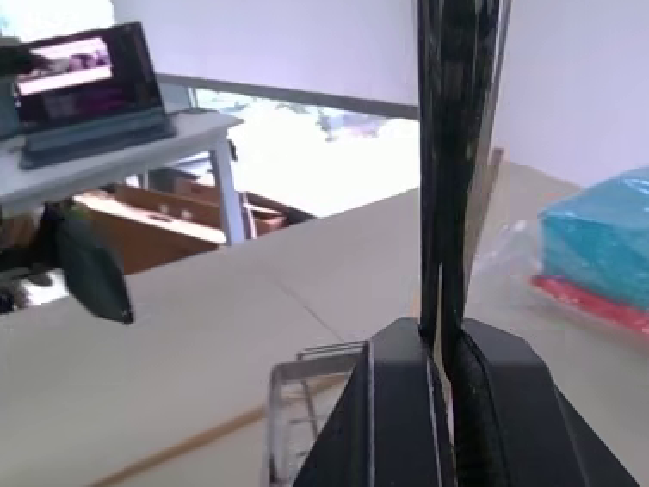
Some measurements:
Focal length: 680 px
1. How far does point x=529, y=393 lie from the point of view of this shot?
2.8 inches.
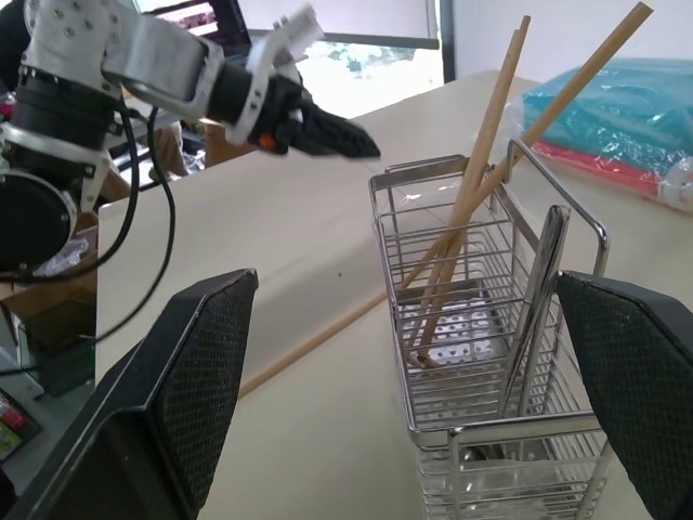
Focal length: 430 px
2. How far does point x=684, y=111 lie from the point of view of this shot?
16.7 inches.
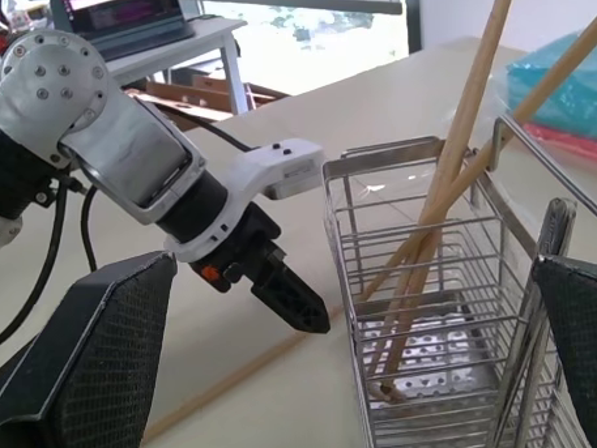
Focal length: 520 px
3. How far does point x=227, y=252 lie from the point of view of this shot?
12.3 inches.
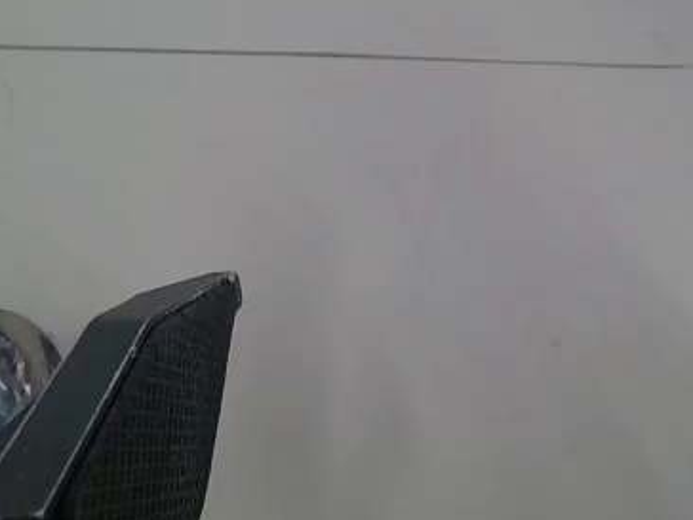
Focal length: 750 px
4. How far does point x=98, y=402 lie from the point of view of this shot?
2.6 inches.
